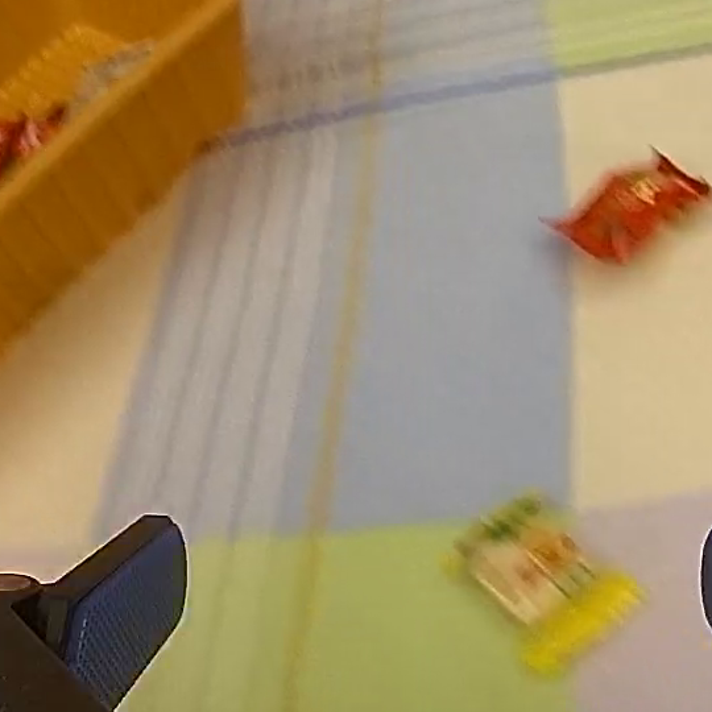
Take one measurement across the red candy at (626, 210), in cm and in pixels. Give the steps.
Actual size ≈ 3.9 cm
Edges: (577, 247), (682, 170)
Size in the image = √((682 - 577)² + (247 - 170)²) = 130 px
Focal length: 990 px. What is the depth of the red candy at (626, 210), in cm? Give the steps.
Distance from the camera = focal length · actual size / size in the image = 990 · 3.9 / 130 = 29.7 cm
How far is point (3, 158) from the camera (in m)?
0.39
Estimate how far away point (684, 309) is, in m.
0.28
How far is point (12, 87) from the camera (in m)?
0.46
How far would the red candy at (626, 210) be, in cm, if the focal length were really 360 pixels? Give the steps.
Distance from the camera = focal length · actual size / size in the image = 360 · 3.9 / 130 = 10.8 cm
